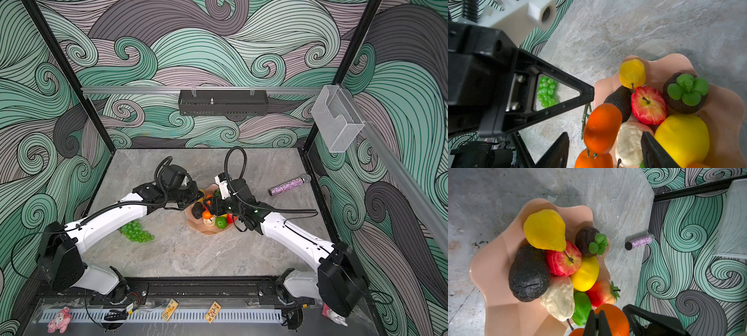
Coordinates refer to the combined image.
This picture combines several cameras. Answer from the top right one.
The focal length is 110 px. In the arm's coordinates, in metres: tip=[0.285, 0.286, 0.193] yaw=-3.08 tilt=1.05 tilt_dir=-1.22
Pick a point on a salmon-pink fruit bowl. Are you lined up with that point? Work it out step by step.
Salmon-pink fruit bowl: at (727, 113)
Where the gripper would land, going straight down: (604, 137)
Offset right in the picture ≈ 0.131 m
Offset up in the picture ≈ 0.028 m
Picture right, in the arm's axes = (cos(yaw), sin(yaw)) = (cos(-3.08), sin(-3.08)) = (-0.998, -0.062)
Picture up, in the arm's axes = (-sin(yaw), cos(yaw)) = (0.062, -0.998)
Move = offset right · picture right + offset up · picture up = 0.131 · (-0.998, -0.062) + 0.028 · (0.062, -0.998) = (-0.129, -0.036) m
Target = tip + move = (0.285, 0.286) + (-0.129, -0.036) = (0.156, 0.250) m
Distance to move = √((-0.129)² + (-0.036)²) = 0.134 m
Lined up (within 0.02 m)? 0.134 ≥ 0.02, so no
